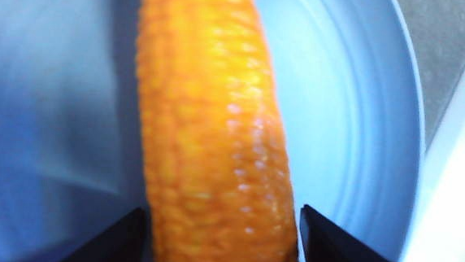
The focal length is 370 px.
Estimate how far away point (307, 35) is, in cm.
17.7
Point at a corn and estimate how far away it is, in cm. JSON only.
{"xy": [216, 162], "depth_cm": 9.9}
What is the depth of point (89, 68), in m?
0.13
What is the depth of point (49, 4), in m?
0.12
